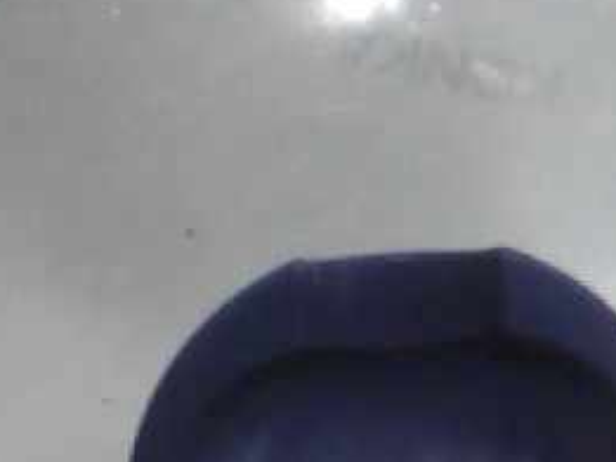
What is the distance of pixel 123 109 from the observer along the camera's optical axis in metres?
0.173

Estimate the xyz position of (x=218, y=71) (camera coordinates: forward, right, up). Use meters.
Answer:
(0.173, -0.013, 0.023)

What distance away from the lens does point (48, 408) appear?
0.595 feet

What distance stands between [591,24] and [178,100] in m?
0.062

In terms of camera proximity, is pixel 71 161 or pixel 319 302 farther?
pixel 71 161

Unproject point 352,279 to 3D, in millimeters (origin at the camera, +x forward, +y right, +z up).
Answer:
(123, 5, -5)

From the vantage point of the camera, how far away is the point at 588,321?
0.124 m

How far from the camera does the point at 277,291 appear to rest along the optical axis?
121mm

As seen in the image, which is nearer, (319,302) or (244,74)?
(319,302)

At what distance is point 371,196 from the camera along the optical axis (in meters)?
0.176

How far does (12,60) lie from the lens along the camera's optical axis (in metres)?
0.172

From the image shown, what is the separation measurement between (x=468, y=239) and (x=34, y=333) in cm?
6.8

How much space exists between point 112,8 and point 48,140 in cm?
2.1

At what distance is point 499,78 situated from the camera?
17.3 cm

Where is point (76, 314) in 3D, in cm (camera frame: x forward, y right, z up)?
(17.9, -3.5, -1.3)

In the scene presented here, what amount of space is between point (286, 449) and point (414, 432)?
0.049ft

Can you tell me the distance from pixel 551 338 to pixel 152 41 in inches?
3.11

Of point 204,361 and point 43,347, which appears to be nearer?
point 204,361

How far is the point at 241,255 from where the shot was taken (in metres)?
0.177

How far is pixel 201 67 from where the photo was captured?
172 millimetres
